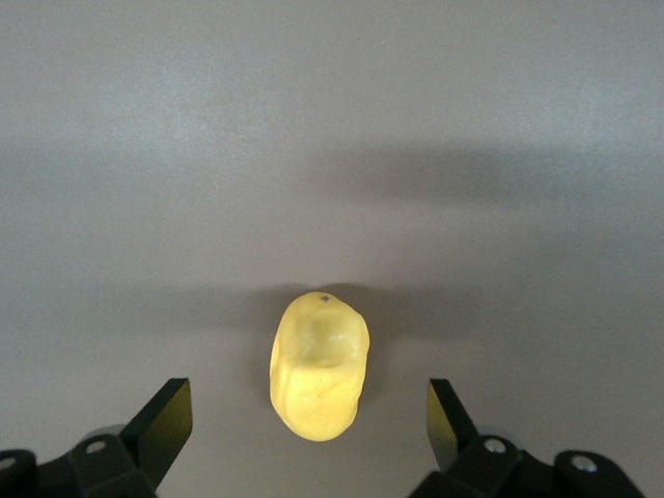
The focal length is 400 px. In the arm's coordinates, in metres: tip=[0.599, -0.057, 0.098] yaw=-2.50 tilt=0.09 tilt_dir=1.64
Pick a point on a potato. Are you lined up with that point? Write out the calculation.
Potato: at (319, 365)
Going straight down, the gripper lands at: (320, 354)
Error right in the picture ≈ -0.001 m
Error up in the picture ≈ -0.005 m
Picture right, in the arm's axes = (cos(yaw), sin(yaw)) = (cos(-2.50), sin(-2.50)) = (-0.801, -0.598)
Picture up, in the arm's axes = (-sin(yaw), cos(yaw)) = (0.598, -0.801)
Move = error right × picture right + error up × picture up = -0.001 × (-0.801, -0.598) + (-0.005) × (0.598, -0.801) = (-0.002, 0.005) m
New position = tip + move = (0.599, -0.057) + (-0.002, 0.005) = (0.597, -0.052) m
Distance to move = √((-0.002)² + 0.005²) = 0.005 m
Lined up (within 0.02 m)? 0.005 < 0.02, so yes
